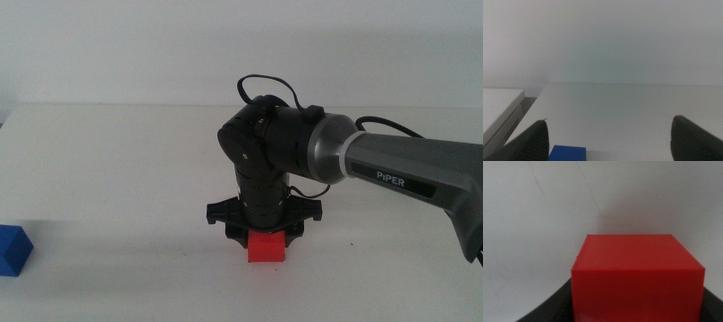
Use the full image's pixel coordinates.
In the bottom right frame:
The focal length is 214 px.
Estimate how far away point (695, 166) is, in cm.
12.6
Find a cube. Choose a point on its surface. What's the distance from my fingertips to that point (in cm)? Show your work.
Where the fingertips would meet: pixel (629, 295), depth ≈ 11.9 cm
Cube: pixel (636, 276), depth ≈ 7.9 cm
Forward = object depth - fingertip depth = 7.9 - 11.9 = -4.0 cm
Right of the fingertips ≈ 0.0 cm
Down from the fingertips ≈ -1.8 cm
Straight-line distance = sqrt(forward^2 + right^2 + down^2) = sqrt((-4.0)^2 + 0.0^2 + (-1.8)^2) = 4.4 cm
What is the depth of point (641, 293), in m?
0.080
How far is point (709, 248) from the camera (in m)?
0.136
